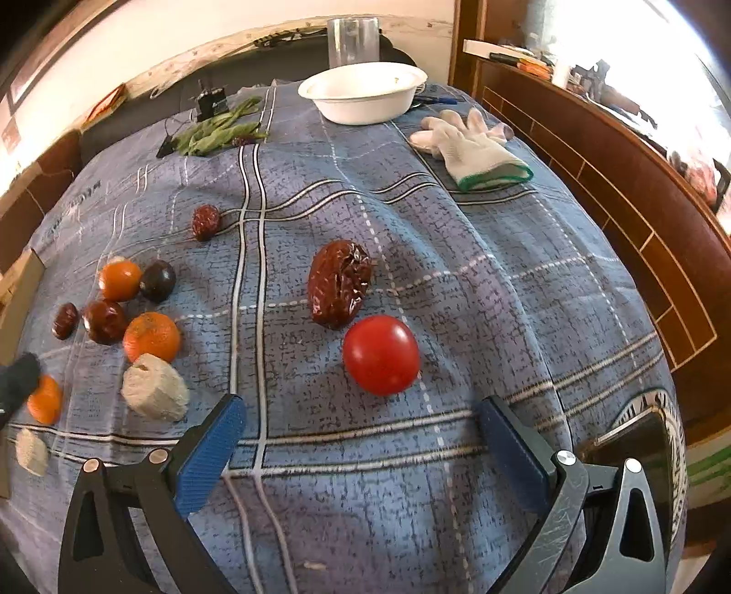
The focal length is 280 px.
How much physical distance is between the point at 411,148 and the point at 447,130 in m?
0.038

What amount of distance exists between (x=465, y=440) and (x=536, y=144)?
0.689 meters

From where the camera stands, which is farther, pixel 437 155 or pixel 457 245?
pixel 437 155

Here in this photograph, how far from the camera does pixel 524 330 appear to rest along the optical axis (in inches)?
4.20

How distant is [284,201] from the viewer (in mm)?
182

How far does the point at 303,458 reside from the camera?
9.3 centimetres

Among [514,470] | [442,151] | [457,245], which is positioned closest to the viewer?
[514,470]

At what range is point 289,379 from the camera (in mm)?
117

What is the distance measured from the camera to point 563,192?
19.9cm

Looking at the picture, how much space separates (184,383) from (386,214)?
141 millimetres

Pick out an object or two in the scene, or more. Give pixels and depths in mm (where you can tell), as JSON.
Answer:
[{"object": "white glove", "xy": [470, 146], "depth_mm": 192}, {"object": "tomato", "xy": [381, 355], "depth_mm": 101}, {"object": "clear glass", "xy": [352, 39]}, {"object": "white bowl", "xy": [362, 92]}, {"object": "wooden headboard", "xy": [616, 219]}, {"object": "large date", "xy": [339, 283], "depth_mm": 122}]

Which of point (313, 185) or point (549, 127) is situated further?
point (549, 127)

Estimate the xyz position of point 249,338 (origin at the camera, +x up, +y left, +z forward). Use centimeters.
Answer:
(-1.1, 5.4, 12.8)

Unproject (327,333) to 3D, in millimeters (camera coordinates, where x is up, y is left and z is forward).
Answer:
(-9, 16, 129)

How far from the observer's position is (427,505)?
0.265 feet

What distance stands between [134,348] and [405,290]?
140mm

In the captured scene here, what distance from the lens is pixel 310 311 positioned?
12.6 centimetres

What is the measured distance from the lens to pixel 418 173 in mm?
179
